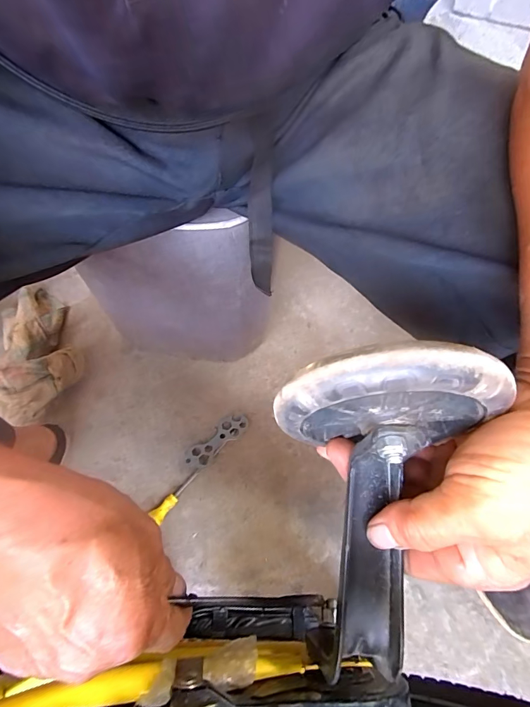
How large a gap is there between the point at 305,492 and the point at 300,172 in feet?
1.470

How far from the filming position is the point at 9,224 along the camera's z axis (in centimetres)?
25.9

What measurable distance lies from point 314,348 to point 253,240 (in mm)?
352

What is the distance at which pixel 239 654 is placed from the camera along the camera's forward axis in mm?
208

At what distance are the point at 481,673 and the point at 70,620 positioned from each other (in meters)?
0.545

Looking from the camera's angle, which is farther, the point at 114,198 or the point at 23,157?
the point at 114,198

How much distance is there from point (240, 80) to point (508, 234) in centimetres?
18.8

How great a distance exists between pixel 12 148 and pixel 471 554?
1.231 feet

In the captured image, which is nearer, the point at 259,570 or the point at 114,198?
the point at 114,198

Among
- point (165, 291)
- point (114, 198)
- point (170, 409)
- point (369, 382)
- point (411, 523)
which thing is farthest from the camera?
point (170, 409)

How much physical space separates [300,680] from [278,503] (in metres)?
0.346

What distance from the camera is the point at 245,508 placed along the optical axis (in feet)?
1.817

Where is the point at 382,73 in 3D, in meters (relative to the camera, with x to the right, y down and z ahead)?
(0.090, -0.215, 0.279)

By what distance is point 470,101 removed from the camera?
24.3cm

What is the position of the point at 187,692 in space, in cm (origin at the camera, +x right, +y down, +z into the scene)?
(-3.8, 16.5, 17.7)

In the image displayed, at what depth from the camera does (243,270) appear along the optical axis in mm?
463

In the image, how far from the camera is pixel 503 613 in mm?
463

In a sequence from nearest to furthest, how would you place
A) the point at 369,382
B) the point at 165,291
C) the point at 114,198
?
the point at 369,382, the point at 114,198, the point at 165,291

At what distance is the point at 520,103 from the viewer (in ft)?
0.666

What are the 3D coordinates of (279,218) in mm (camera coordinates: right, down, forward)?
(14, -135, 363)

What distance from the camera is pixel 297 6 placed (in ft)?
0.601

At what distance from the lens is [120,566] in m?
0.163

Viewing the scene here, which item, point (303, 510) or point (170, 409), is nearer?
point (303, 510)
